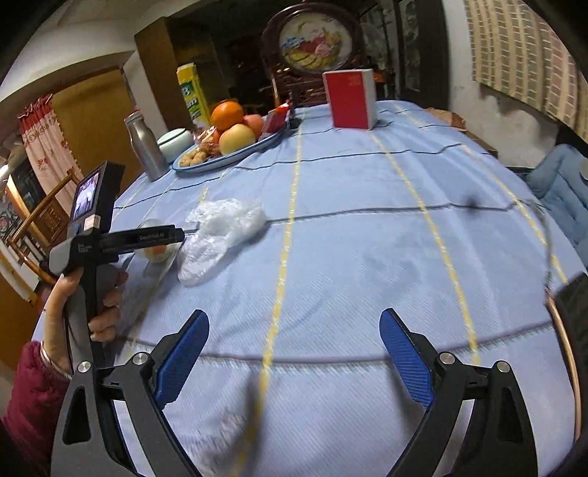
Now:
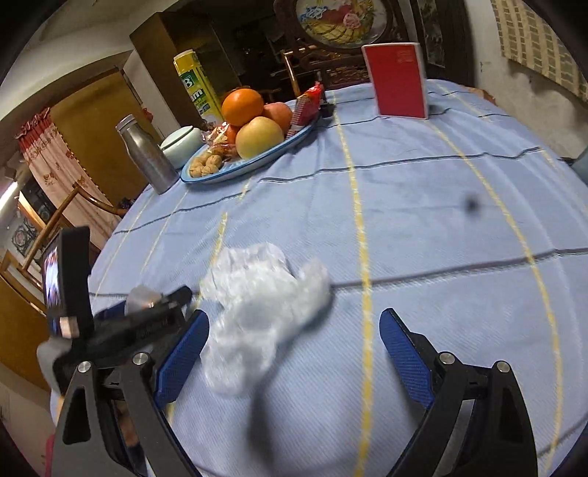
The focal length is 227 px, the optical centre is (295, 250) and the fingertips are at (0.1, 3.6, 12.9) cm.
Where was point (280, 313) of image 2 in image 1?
[233, 225]
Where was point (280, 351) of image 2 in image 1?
[230, 254]
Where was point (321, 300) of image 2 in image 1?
[258, 224]
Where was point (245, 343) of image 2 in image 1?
[209, 243]
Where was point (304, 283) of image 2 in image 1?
[249, 209]
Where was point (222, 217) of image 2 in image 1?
[204, 190]
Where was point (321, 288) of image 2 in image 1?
[259, 214]
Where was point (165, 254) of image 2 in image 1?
[157, 216]
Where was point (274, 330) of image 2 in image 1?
[228, 235]
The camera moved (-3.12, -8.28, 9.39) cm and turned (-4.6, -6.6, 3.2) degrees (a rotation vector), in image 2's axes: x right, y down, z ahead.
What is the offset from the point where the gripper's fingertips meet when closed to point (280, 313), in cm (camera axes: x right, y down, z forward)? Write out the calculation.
In image 1: (233, 225)
Lens distortion: small
Corrected for the turn = (233, 225) rotated by (4.6, 6.6, -3.2) degrees = (258, 210)
Disparity in y = 210 - 313 = -103 px
Pixels from centre = 210 - 250 = -40 px
Depth = (focal length · move down - pixels from centre · move ahead) / disparity = (227 · (-8.28) - (-40) · 9.39) / (-103) = (-1879.56 - (-375.6)) / (-103) = -1503.96 / (-103) = 14.6 cm
Right of the camera ≈ -1.0 cm
Down from the camera ≈ 4.2 cm
From the fingertips = (right, down, depth) - fingertips = (-1.0, 4.2, 14.6) - (0.1, 3.6, 12.9) = (-1.1, 0.6, 1.7) cm
Is that point where the fingertips would close? maybe
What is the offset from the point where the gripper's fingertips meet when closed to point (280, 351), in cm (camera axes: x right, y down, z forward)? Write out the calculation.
In image 1: (230, 254)
Lens distortion: too large to triangulate
Estimated depth ≈ 15.2 cm
Right of the camera ≈ -1.1 cm
Down from the camera ≈ 7.3 cm
From the fingertips = (right, down, depth) - fingertips = (-1.1, 7.3, 15.2) - (0.1, 3.6, 12.9) = (-1.2, 3.7, 2.3) cm
Is that point where the fingertips would close? no
